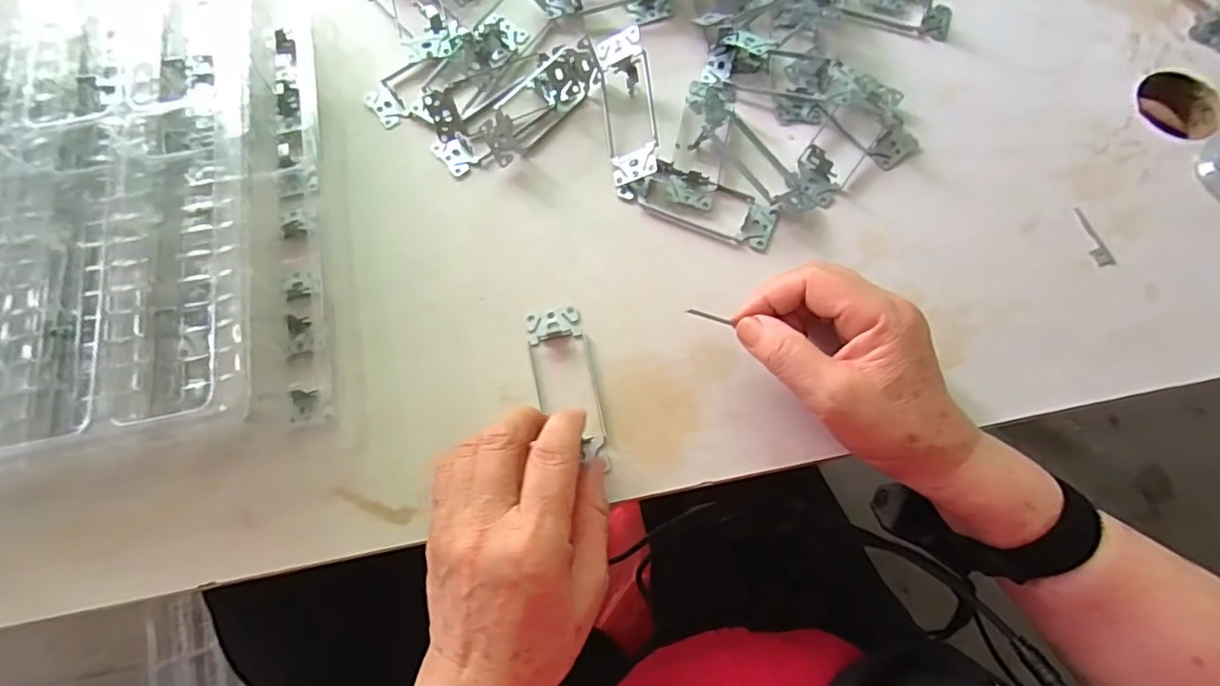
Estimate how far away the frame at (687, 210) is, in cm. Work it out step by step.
Edge pixels: (617, 186), (769, 246)
Real size ≈ 10.8 cm
Size in the image = √((769 - 617)² + (246 - 186)²) = 163 px
Focal length ≈ 570 px
Distance from the camera = focal length · real size / size in the image = 570 · 10.8 / 163 = 37.8 cm
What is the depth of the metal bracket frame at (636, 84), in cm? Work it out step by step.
Edge pixels: (615, 33), (638, 184)
Real size ≈ 10.5 cm
Size in the image = √((638 - 615)² + (184 - 33)²) = 153 px
Distance from the camera = focal length · real size / size in the image = 570 · 10.5 / 153 = 39.1 cm
